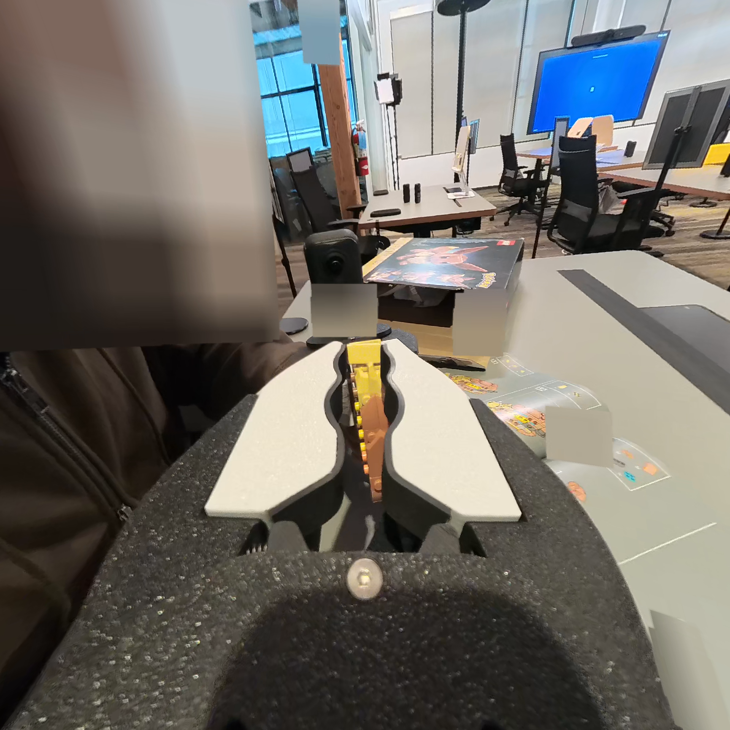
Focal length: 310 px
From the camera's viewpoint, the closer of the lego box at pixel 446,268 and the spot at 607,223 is the lego box at pixel 446,268.
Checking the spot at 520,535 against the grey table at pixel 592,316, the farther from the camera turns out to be the grey table at pixel 592,316.
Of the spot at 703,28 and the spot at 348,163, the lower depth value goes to the spot at 348,163.
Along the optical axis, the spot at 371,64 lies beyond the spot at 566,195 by 8 feet.
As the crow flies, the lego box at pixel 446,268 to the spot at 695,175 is 9 feet.
